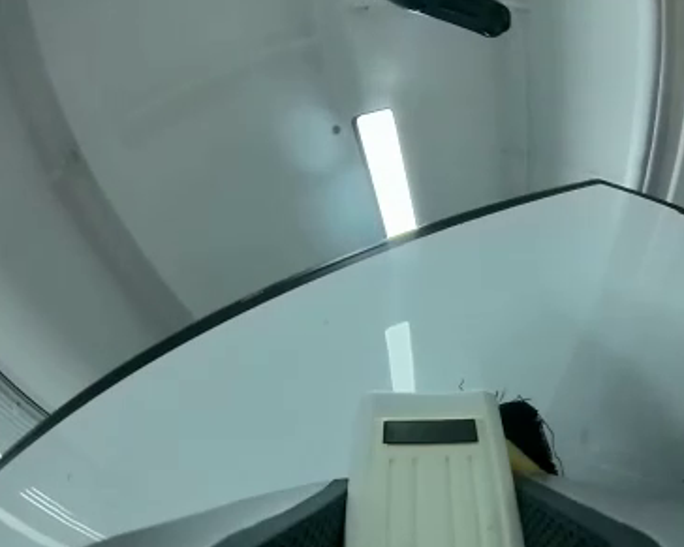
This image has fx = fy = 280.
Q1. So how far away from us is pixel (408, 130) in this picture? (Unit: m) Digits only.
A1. 1.77

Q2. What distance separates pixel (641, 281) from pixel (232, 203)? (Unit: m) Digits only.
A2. 1.88

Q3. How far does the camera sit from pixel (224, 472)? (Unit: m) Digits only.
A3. 0.13

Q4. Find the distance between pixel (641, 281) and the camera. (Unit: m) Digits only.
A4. 0.16

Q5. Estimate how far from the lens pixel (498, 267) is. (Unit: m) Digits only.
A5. 0.23

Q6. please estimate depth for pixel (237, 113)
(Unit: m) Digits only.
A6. 1.56

